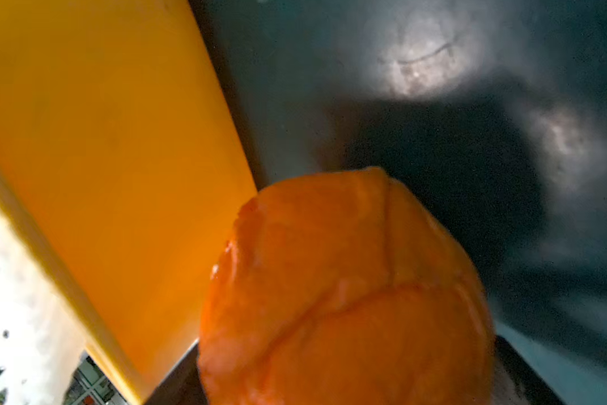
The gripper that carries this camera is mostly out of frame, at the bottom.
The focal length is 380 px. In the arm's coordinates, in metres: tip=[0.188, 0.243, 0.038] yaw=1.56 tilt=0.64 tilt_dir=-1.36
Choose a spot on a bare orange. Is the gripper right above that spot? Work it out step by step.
Bare orange: pixel (343, 343)
Spot straight below the gripper: (409, 271)
Offset right in the picture ≈ 0.007 m, ignoring height (the point only appears left of the landing spot because of the viewpoint)
Offset up in the picture ≈ 0.028 m, ignoring height (the point only appears below the landing spot because of the viewpoint)
Picture right, in the arm's axes = (cos(yaw), sin(yaw)) = (cos(1.56), sin(1.56)) = (0.011, 1.000)
Picture up, in the arm's axes = (-sin(yaw), cos(yaw)) = (-1.000, 0.011)
Move = offset right × picture right + offset up × picture up = 0.007 × (0.011, 1.000) + 0.028 × (-1.000, 0.011) = (-0.028, 0.007) m
Target = tip + move = (0.188, 0.243) + (-0.028, 0.007) = (0.160, 0.250) m
Length of the move = √((-0.028)² + 0.007²) = 0.029 m
Lined up (within 0.02 m)? 0.029 ≥ 0.02, so no
